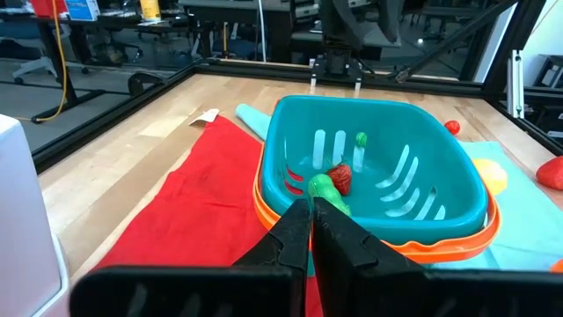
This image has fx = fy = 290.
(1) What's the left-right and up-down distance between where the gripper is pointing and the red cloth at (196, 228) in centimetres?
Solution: Left by 9.5 cm and down by 9.8 cm
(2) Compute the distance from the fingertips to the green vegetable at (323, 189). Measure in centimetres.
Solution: 18.0 cm
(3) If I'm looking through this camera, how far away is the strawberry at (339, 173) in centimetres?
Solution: 32.8 cm
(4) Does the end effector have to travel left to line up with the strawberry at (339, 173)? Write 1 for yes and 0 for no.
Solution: 0
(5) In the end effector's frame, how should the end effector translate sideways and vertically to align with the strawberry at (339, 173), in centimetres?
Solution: Right by 5.2 cm and down by 6.9 cm
